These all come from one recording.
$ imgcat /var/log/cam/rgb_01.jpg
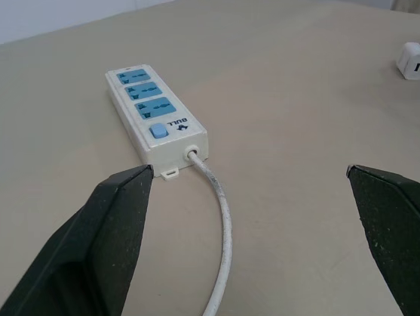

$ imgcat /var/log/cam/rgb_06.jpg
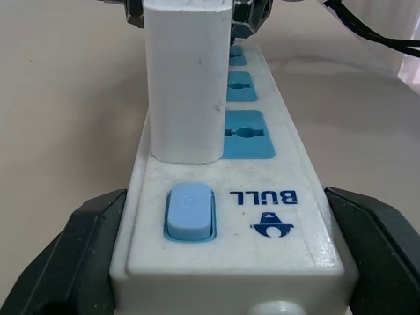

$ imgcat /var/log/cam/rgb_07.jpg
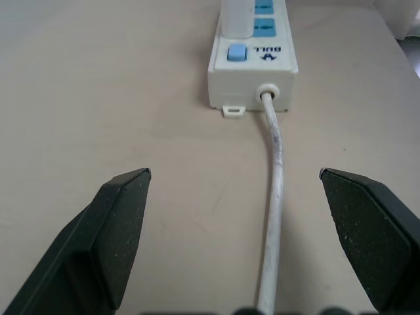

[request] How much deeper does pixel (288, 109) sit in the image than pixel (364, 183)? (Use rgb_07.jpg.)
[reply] It's 4.1 in deeper.
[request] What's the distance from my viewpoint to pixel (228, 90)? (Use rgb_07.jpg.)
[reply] Around 6.7 in.
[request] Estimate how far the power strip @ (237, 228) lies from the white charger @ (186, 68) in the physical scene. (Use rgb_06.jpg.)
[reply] Roughly 1.7 in in a straight line.
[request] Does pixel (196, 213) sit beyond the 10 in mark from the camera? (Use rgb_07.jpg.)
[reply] no
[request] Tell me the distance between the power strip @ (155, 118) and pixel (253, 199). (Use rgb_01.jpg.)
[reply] 4.6 in or so.
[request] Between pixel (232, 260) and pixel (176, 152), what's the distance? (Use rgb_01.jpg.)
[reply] 4.1 in or so.
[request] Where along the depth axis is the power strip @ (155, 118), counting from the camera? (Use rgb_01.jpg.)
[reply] Estimated at 10.8 in.
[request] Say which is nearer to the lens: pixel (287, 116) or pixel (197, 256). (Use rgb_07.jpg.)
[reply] Pixel (197, 256) is closer to the camera.
